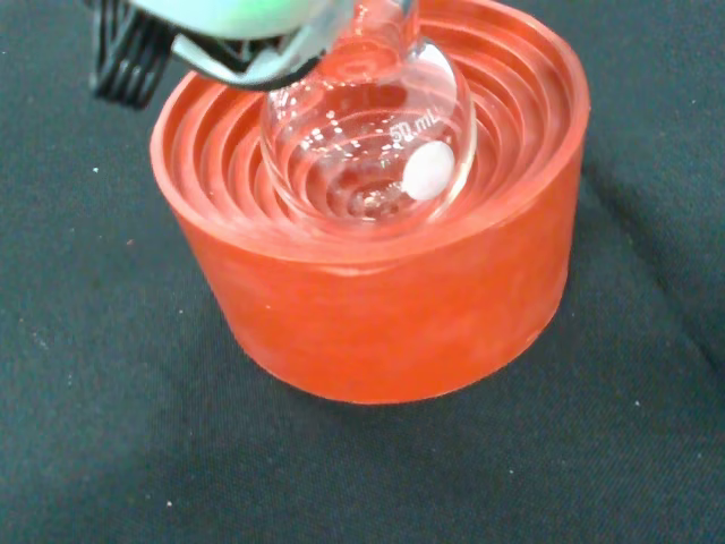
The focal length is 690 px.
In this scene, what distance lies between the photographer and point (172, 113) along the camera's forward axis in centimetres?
16.0

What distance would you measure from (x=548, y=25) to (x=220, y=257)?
17.4 cm

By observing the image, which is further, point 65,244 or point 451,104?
point 65,244

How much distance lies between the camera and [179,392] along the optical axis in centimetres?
16.8

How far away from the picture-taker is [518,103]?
0.159 meters

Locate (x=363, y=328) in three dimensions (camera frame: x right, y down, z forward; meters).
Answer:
(-0.001, 0.011, 0.137)

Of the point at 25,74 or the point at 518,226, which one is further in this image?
the point at 25,74

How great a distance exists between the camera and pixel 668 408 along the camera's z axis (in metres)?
0.149

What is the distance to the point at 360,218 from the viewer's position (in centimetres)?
15.2

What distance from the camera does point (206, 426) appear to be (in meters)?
0.161

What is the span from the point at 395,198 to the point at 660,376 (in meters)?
0.071

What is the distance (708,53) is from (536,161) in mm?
128

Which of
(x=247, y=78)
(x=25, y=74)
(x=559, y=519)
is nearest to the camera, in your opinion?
(x=247, y=78)

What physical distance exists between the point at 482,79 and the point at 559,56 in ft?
0.071

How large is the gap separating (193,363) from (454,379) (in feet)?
0.217

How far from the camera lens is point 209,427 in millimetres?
161

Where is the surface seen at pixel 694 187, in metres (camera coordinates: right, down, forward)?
(0.089, -0.023, 0.190)

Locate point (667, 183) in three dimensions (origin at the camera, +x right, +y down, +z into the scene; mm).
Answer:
(83, -25, 193)

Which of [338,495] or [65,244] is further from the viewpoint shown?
[65,244]

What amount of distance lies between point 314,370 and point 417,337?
0.087 ft

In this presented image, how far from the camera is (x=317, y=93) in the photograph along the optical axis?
0.144 metres

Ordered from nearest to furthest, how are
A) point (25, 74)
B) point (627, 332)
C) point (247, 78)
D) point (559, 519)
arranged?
1. point (247, 78)
2. point (559, 519)
3. point (627, 332)
4. point (25, 74)

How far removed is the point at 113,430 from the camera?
0.164 m
